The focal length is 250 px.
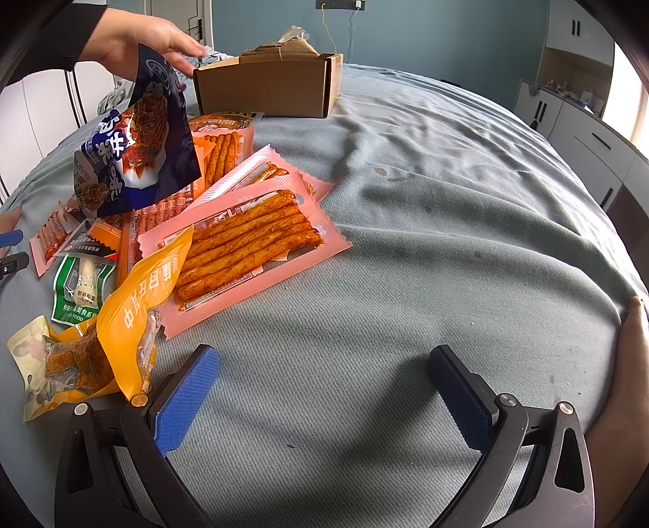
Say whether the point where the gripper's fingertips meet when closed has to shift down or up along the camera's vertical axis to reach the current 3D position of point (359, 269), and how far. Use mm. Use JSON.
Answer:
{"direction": "up", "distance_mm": 41}

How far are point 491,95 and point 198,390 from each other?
199.8cm

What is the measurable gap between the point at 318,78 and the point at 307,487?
334mm

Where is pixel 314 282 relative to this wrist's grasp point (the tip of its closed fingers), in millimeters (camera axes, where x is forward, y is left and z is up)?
(11, 7, 34)

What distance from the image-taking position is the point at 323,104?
24.9 cm

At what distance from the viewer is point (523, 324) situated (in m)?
0.13

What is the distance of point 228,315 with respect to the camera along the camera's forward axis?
125mm

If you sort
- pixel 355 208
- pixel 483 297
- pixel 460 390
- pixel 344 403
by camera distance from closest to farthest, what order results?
pixel 460 390 → pixel 344 403 → pixel 483 297 → pixel 355 208

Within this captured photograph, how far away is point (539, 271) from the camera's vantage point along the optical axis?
0.14 m

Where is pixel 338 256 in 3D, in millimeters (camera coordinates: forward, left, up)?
(150, -8, 12)

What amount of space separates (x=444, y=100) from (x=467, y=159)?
26.5 centimetres

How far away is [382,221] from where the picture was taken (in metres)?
0.18

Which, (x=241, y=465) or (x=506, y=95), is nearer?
(x=241, y=465)

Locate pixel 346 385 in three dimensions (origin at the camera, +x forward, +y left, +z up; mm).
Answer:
(109, -10, -49)

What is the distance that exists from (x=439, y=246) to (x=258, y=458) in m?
0.16

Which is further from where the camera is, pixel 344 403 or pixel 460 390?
pixel 344 403

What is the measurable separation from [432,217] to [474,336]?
97mm

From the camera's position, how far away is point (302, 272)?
14.2 cm

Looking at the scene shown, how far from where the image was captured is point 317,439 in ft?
0.31

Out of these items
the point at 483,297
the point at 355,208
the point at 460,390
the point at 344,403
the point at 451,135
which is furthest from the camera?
the point at 451,135

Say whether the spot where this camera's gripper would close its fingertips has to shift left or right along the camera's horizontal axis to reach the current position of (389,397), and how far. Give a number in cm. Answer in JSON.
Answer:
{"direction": "right", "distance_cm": 2.8}

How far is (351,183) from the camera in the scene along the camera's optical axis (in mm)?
196

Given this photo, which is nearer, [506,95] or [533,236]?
[533,236]

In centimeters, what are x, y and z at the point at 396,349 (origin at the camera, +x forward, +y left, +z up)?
(12.0, -3.6, -3.6)

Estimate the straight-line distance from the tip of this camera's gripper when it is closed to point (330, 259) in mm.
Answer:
50

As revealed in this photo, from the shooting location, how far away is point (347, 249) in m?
0.15

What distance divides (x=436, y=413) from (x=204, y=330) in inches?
4.74
